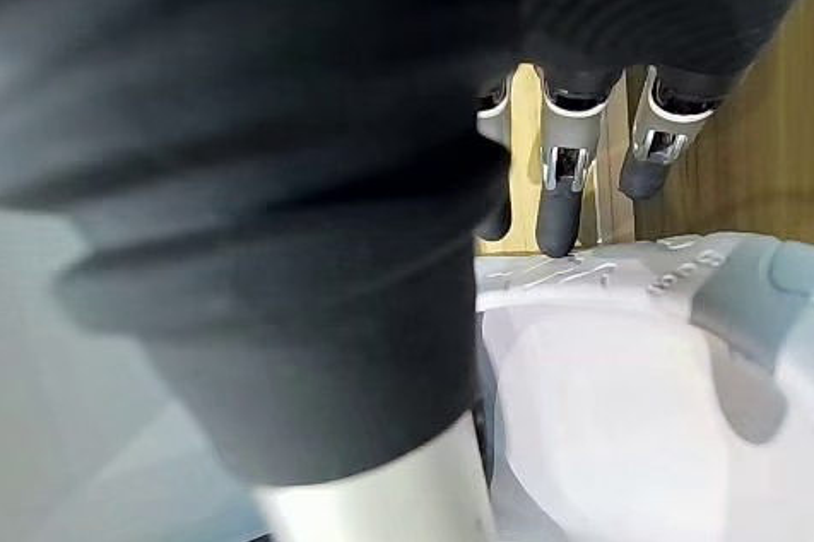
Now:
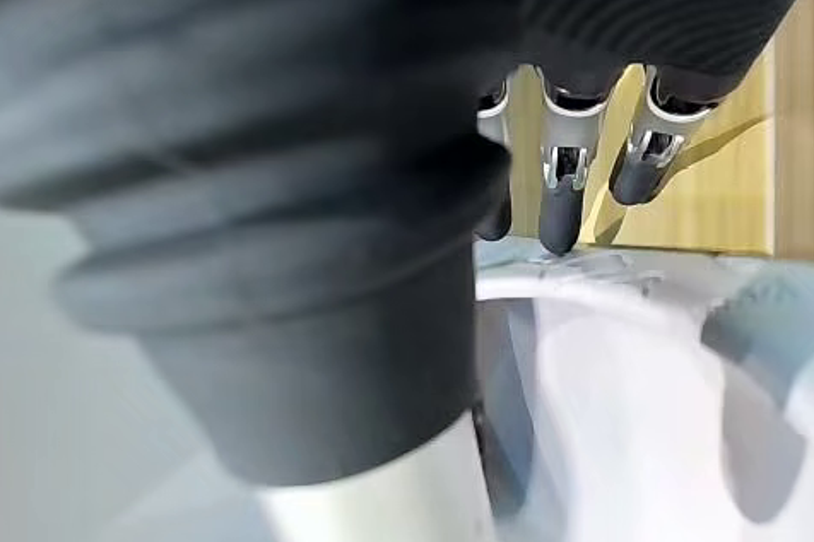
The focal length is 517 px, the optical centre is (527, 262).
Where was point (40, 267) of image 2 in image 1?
out of view
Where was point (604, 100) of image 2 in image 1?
on the gripper
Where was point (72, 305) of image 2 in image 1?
on the gripper
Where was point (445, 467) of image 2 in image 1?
on the gripper
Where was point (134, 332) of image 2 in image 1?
on the gripper
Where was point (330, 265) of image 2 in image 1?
on the gripper
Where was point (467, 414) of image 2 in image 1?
on the gripper
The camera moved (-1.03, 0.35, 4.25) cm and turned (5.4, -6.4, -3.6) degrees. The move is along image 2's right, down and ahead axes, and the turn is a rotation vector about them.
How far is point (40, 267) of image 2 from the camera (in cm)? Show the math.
Same point in image 1: out of view, so can't triangulate
Depth by eye ≈ 25.7 cm
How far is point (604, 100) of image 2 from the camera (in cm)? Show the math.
Same point in image 1: it moves with the camera, so can't triangulate
Depth by eye ≈ 13.5 cm
